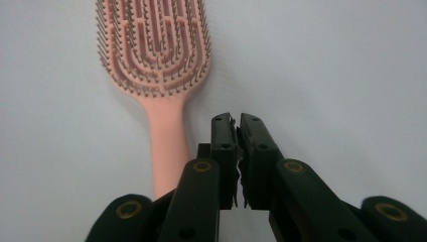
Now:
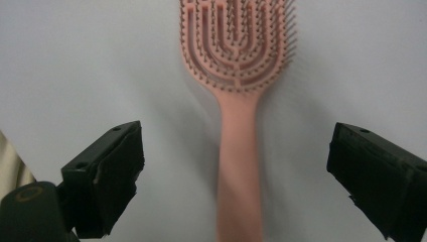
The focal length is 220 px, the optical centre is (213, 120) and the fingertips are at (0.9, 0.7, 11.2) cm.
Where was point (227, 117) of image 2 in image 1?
[154, 121]
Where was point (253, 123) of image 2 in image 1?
[181, 124]
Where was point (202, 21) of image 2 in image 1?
[125, 38]
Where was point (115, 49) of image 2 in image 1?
[37, 73]
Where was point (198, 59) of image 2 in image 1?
[123, 72]
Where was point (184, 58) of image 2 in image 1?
[109, 73]
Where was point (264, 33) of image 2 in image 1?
[184, 43]
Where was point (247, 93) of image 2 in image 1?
[171, 96]
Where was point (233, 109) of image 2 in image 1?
[159, 112]
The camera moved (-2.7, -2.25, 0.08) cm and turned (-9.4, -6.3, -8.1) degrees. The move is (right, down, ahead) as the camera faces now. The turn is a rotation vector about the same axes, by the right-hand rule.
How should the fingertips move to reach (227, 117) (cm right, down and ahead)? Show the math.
In image 1: (154, 121)
Lens distortion: small
Corrected for the turn = (154, 121) rotated by (9.4, 6.3, 8.1) degrees = (182, 78)
Shift in x = 182 − 227 = -45 px
Pixels from centre = 182 − 213 = -31 px
Depth = (focal length × move right − pixels from centre × move ahead) ÷ shift = (220 × (-2.7) − (-31) × 0.08) ÷ (-45) = (-594 − (-2.48)) ÷ (-45) = -591.52 ÷ (-45) = 13.1 cm
Right of the camera = (x − centre x) × depth ÷ focal length = (227 − 213) × 13.1 ÷ 220 = 0.8 cm
Down from the camera = (y − centre y) × depth ÷ focal length = (117 − 120) × 13.1 ÷ 220 = -0.2 cm
Offset = (right, down, depth) − fingertips = (0.8, -0.2, 13.1) − (0.9, 0.7, 11.2) = (-0.1, -0.9, 1.9) cm
Between the fingers? no
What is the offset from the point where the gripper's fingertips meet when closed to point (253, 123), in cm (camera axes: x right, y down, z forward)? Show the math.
In image 1: (181, 124)
Lens distortion: small
Corrected for the turn = (181, 124) rotated by (9.4, 6.3, 8.1) degrees = (207, 85)
Shift in x = 207 − 253 = -46 px
Pixels from centre = 207 − 213 = -6 px
Depth = (focal length × move right − pixels from centre × move ahead) ÷ shift = (220 × (-2.7) − (-6) × 0.08) ÷ (-46) = (-594 − (-0.48)) ÷ (-46) = -593.52 ÷ (-46) = 12.9 cm
Right of the camera = (x − centre x) × depth ÷ focal length = (253 − 213) × 12.9 ÷ 220 = 2.3 cm
Down from the camera = (y − centre y) × depth ÷ focal length = (123 − 120) × 12.9 ÷ 220 = 0.2 cm
Offset = (right, down, depth) − fingertips = (2.3, 0.2, 12.9) − (0.9, 0.7, 11.2) = (1.4, -0.5, 1.7) cm
Between the fingers? no
